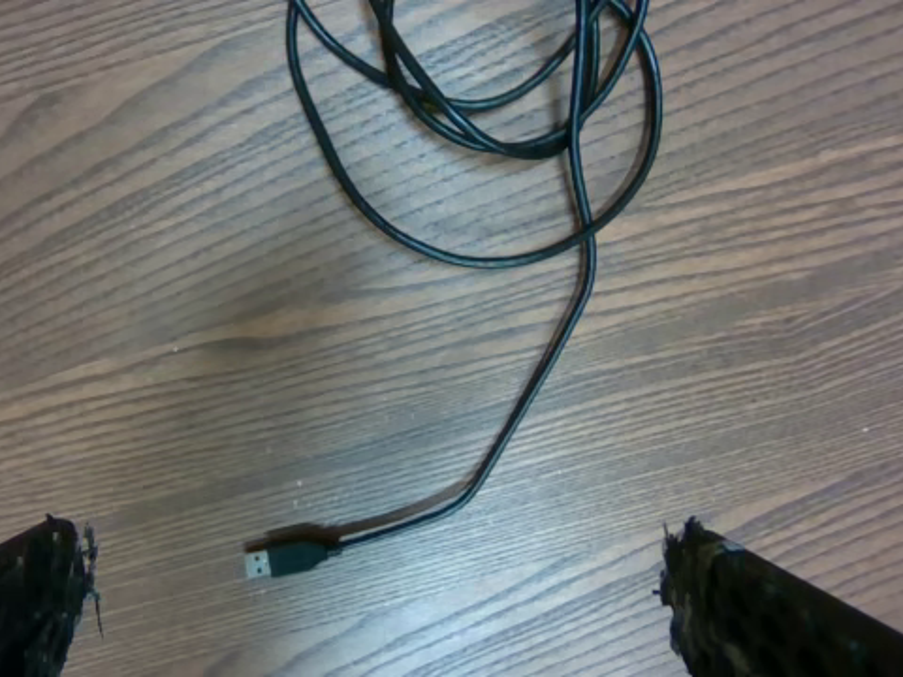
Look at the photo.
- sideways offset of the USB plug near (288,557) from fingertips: 47 mm to the left.
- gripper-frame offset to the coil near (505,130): 54 mm to the right; 36 mm up; 218 mm forward.
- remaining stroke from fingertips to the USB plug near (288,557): 151 mm.
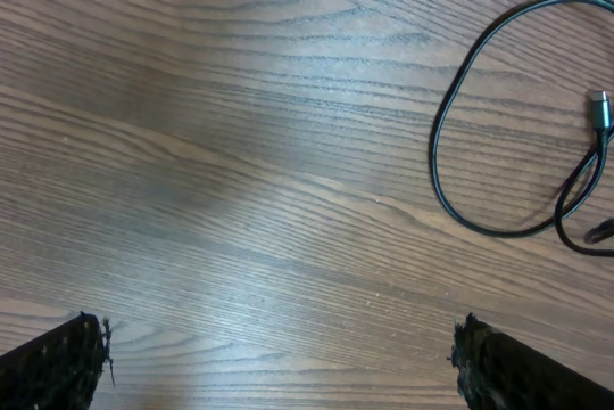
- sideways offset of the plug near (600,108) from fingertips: 244 mm to the right.
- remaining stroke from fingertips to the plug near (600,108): 217 mm.
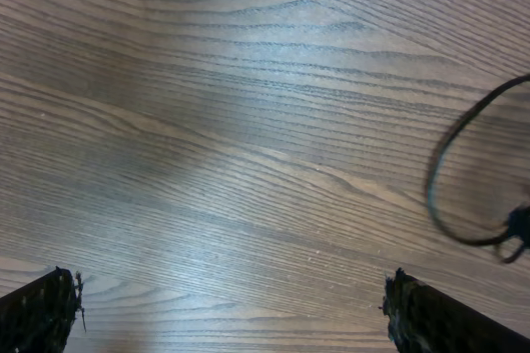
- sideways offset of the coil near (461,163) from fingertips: 214 mm to the right.
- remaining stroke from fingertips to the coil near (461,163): 210 mm.
